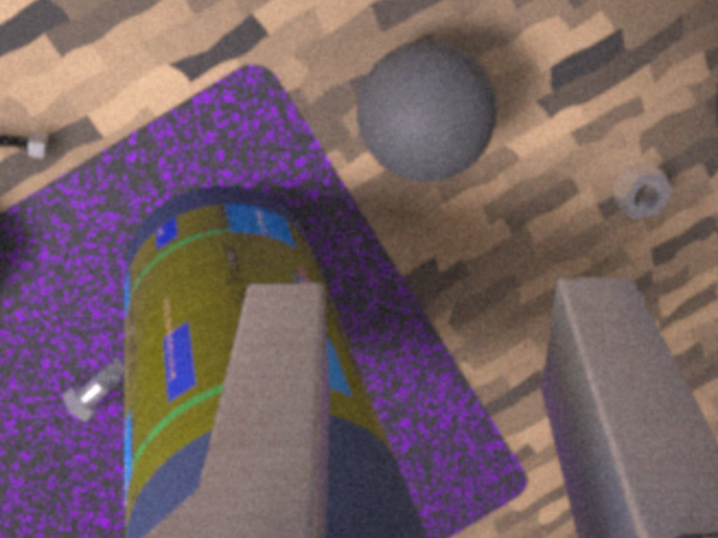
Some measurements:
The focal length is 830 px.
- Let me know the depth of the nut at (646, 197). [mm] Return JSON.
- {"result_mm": 337}
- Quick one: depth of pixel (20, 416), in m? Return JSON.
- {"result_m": 0.318}
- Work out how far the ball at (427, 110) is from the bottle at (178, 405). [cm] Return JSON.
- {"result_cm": 11.3}
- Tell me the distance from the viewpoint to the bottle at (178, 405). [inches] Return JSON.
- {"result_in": 7.9}
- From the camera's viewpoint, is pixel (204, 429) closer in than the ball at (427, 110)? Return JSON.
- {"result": true}
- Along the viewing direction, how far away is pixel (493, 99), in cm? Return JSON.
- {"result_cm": 25.9}
